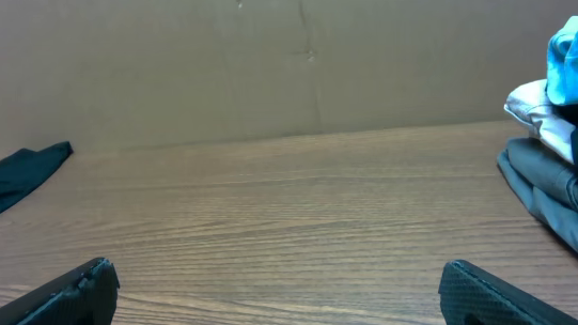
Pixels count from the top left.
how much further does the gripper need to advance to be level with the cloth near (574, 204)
Around 19.4cm

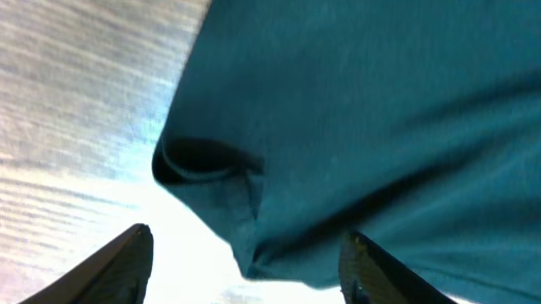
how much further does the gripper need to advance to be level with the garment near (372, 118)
Around 7.6cm

